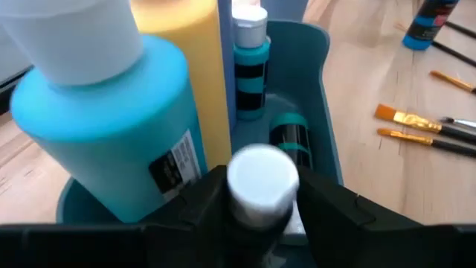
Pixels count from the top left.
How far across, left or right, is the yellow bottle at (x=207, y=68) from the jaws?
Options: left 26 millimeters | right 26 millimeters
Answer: left 26 millimeters
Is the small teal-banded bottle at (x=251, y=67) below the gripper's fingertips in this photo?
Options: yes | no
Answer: no
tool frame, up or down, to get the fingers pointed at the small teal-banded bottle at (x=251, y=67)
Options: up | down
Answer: up
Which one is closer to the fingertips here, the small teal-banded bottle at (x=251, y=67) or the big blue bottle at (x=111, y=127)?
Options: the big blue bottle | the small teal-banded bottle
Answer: the big blue bottle
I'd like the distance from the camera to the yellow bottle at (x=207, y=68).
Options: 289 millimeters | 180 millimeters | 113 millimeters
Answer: 113 millimeters
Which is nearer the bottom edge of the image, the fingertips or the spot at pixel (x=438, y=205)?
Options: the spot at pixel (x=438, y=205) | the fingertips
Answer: the spot at pixel (x=438, y=205)
